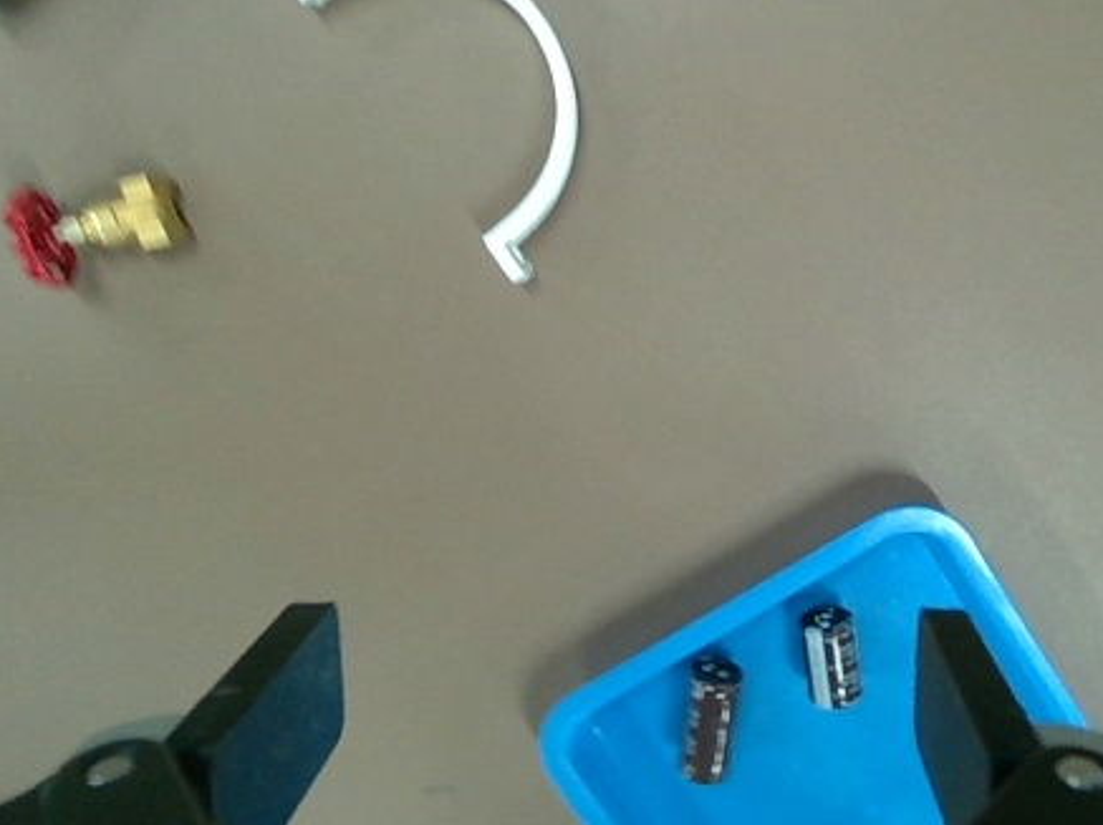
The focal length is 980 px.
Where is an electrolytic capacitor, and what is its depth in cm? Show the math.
Pixel: (829, 626)
Edges: (825, 605), (838, 708)
Size in pixels = sqrt((838 - 825)**2 + (708 - 605)**2) = 104 px
Physical size ~ 5.4 cm
Distance from the camera = focal length * physical size / size in pixels = 980 * 5.4 / 104 = 50.9 cm
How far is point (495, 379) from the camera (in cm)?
52.8
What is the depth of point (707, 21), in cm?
49.9
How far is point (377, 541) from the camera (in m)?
0.542
